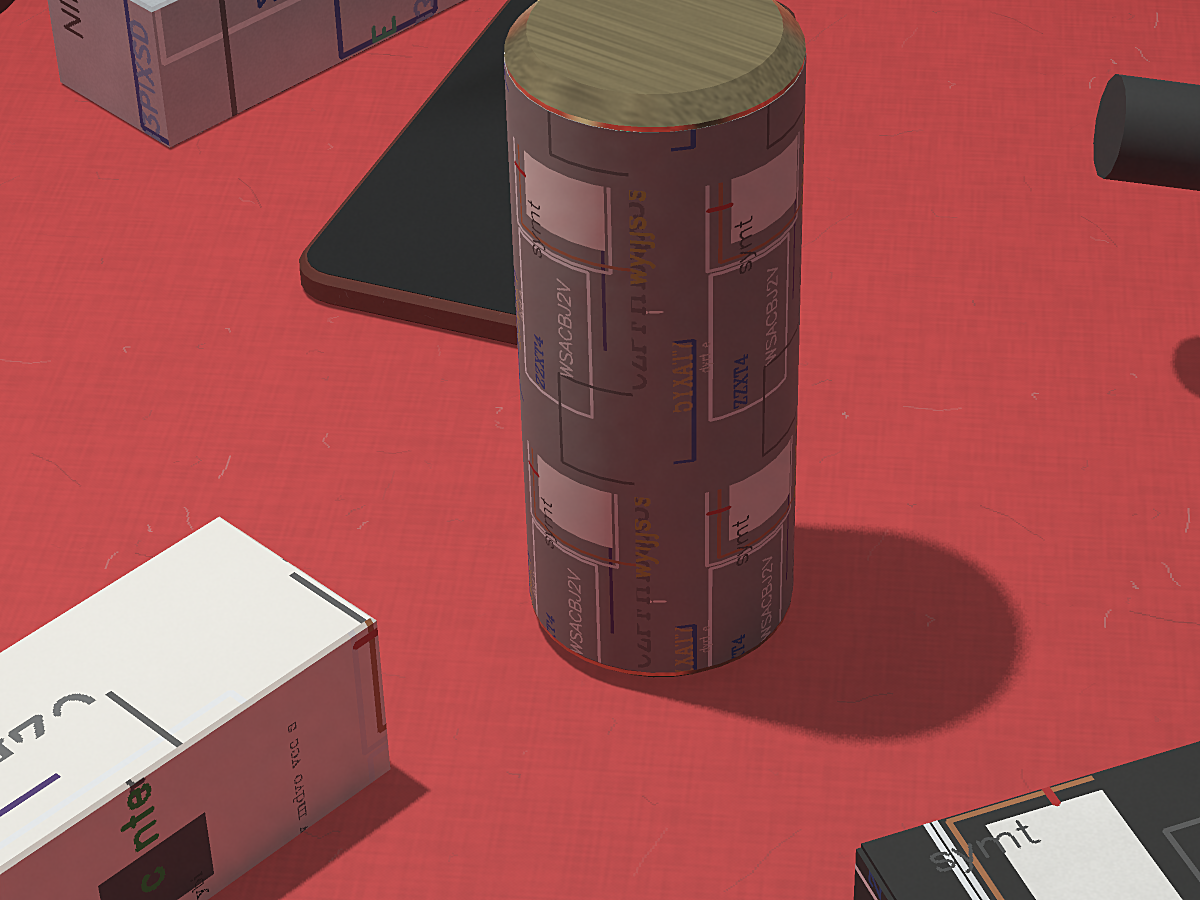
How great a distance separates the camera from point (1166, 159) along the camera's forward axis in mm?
612

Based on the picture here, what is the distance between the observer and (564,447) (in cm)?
55.4

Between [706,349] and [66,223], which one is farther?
[66,223]

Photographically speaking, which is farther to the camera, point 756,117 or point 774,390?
point 774,390

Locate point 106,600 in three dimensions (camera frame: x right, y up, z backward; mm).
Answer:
(-91, -28, -548)

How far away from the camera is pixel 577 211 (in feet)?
1.698

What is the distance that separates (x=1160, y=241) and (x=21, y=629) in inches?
11.04

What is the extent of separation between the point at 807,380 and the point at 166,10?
18.5 centimetres

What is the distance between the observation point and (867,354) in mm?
668

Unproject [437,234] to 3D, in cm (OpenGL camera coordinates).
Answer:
(-3.8, 5.0, -69.4)

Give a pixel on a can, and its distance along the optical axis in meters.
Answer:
(658, 322), 0.528 meters

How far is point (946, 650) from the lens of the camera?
59.1cm

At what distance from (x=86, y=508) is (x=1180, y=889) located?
248mm

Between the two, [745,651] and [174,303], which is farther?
[174,303]

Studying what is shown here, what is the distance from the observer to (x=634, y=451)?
21.51 inches

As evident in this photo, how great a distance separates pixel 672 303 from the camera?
52.5cm

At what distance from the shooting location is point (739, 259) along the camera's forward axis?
52.4 centimetres

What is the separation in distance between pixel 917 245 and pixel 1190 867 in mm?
221
